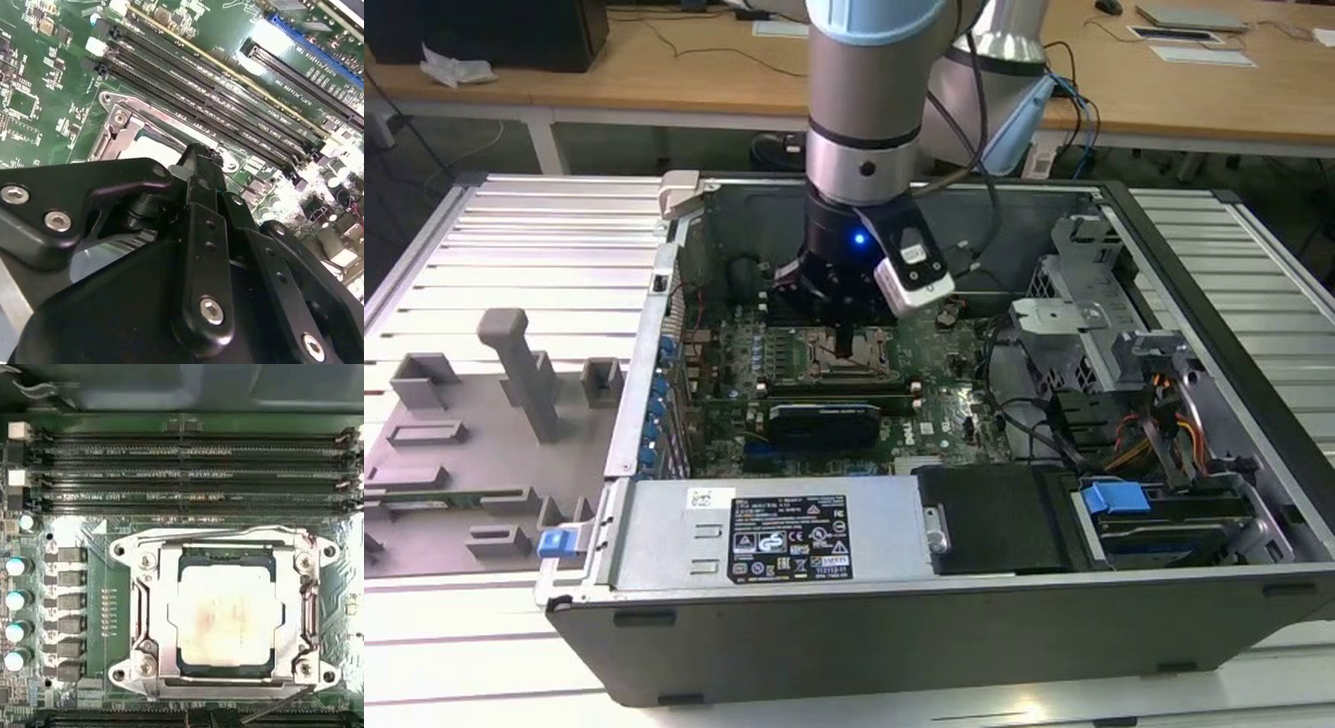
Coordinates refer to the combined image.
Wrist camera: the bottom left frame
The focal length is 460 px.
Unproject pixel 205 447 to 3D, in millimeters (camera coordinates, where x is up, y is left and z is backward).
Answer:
(44, -11, -208)

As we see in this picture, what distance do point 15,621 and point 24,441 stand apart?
0.261ft

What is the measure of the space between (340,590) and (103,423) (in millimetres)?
131

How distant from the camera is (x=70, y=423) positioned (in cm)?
20.8

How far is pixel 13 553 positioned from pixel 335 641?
151 mm

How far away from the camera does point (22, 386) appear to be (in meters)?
0.184

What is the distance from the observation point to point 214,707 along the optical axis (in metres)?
0.204

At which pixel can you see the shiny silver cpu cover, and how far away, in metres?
[144,616], 0.202 metres

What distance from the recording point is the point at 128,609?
207mm

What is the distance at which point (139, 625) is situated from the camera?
7.99 inches

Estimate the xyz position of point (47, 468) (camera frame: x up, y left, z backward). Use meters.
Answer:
(0.034, 0.059, -0.203)

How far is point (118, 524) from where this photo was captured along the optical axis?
0.682 ft

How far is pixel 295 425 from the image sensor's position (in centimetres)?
20.7

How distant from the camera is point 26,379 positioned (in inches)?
7.27

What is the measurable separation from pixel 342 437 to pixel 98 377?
0.108m
